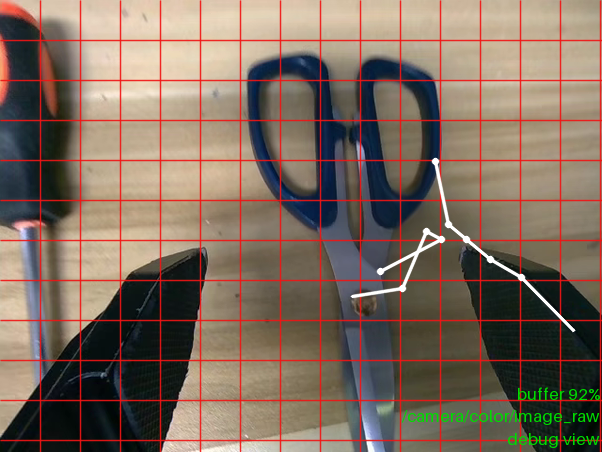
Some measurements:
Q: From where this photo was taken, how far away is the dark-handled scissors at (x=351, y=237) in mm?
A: 154
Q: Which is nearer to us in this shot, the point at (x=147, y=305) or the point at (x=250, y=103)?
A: point at (x=147, y=305)
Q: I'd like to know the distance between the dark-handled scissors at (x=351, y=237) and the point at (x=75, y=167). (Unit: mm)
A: 116
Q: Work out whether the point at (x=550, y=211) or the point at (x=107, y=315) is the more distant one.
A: point at (x=550, y=211)
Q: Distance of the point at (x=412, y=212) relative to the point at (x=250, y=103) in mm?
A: 82
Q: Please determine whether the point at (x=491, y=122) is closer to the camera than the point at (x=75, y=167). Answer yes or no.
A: no
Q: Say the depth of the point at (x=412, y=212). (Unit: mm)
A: 152
